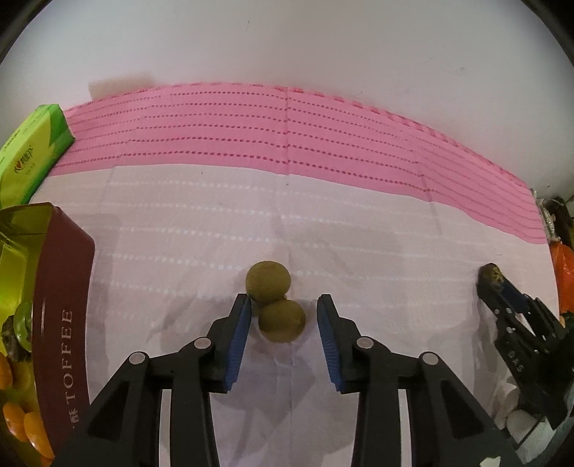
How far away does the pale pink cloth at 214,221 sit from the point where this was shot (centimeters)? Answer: Somewhere near 14.6 centimeters.
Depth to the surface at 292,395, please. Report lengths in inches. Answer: Close to 4.1 inches.
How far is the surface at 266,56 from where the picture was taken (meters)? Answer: I'd estimate 0.202 meters.
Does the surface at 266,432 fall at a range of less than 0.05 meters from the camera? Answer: no
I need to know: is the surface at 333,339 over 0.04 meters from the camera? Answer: yes
